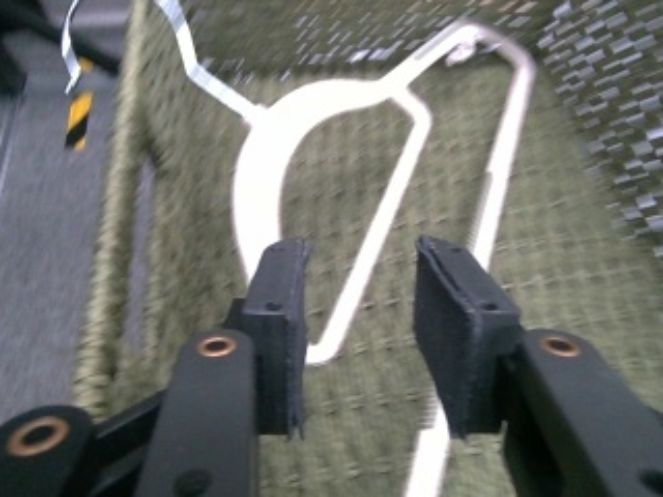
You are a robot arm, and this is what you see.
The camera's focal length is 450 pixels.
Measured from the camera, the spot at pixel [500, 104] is 12 inches away.
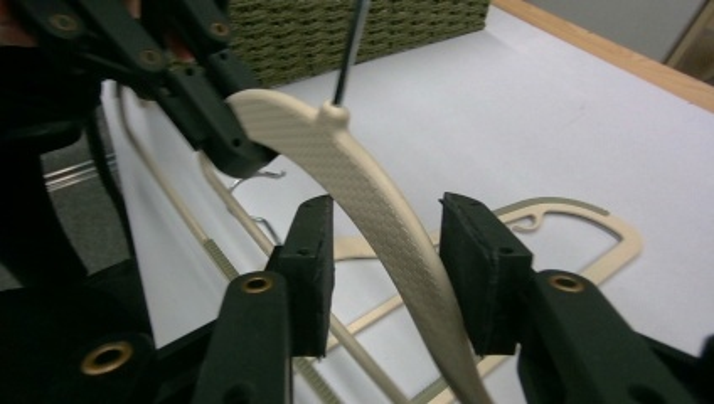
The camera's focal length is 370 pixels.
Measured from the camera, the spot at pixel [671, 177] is 11 inches away.
